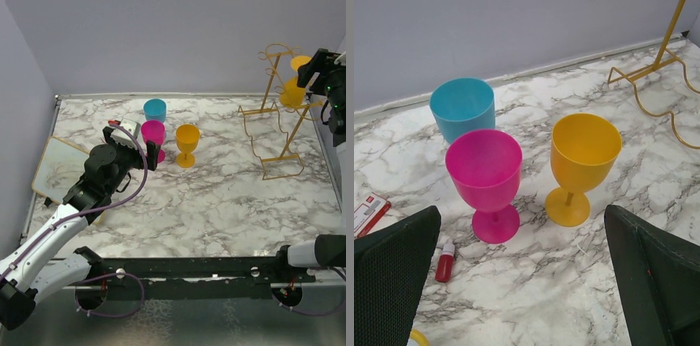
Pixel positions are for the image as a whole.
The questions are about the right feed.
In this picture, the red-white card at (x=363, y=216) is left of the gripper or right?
left

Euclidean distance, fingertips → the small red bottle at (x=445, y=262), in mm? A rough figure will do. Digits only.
285

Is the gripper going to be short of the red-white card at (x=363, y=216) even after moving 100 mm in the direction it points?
yep

